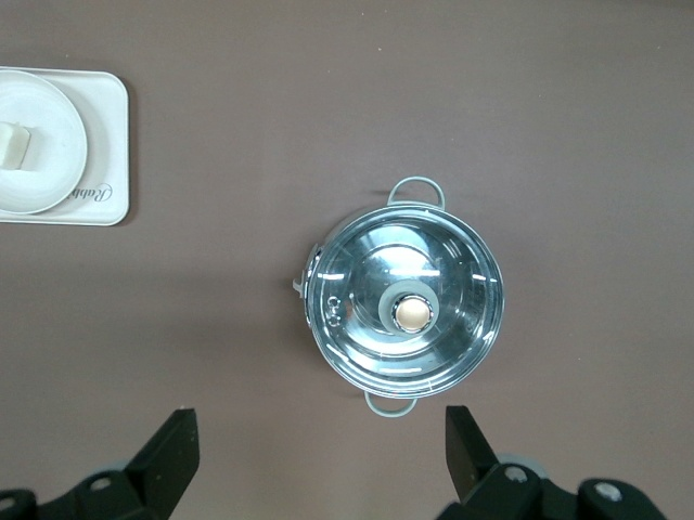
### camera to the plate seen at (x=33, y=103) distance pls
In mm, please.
602 millimetres.

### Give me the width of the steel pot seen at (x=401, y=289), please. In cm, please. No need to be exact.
24 centimetres.

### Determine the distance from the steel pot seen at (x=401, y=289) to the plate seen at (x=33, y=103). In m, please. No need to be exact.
0.59 metres.

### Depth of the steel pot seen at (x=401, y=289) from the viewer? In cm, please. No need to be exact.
48 centimetres.

